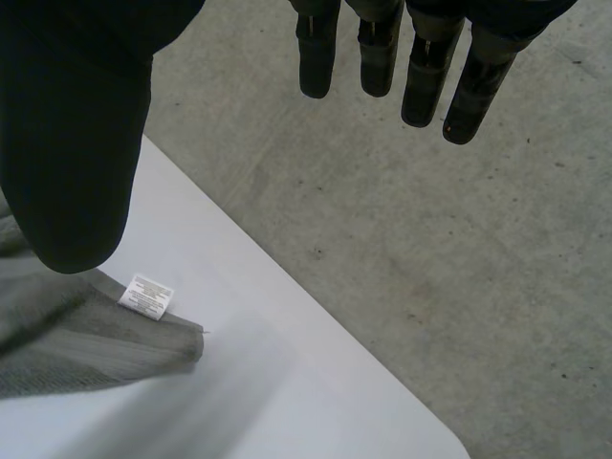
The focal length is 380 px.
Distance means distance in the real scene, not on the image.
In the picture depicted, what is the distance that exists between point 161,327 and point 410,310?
432 millimetres

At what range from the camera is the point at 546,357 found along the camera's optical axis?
0.608 metres

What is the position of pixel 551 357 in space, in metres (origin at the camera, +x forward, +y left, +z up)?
(0.605, -0.403, -0.212)

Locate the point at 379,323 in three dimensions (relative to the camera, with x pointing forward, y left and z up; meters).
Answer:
(0.692, -0.140, -0.179)

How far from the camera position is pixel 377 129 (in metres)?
0.645

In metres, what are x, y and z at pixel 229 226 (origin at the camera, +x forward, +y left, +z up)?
(0.734, 0.143, 0.001)

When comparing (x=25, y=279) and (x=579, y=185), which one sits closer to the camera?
(x=25, y=279)

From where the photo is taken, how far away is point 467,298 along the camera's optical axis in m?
0.634

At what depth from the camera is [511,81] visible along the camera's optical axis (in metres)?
0.568

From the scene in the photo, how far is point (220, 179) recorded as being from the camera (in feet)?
2.498

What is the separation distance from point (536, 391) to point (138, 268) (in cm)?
65.3

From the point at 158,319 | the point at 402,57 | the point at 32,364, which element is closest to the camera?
the point at 32,364

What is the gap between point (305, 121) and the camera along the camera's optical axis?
68.6 centimetres

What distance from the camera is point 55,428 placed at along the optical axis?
28.7 centimetres

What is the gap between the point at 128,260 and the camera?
1.563ft

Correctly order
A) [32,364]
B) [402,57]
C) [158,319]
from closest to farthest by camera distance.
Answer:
1. [32,364]
2. [158,319]
3. [402,57]

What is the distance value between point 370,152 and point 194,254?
0.340 metres

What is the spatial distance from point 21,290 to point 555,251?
0.695 m

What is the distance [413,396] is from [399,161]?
16.62 inches

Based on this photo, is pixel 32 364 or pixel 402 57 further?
pixel 402 57

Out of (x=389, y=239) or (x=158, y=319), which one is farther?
(x=389, y=239)

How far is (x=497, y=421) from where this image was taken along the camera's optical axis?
647 millimetres

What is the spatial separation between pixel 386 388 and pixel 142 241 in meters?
0.461
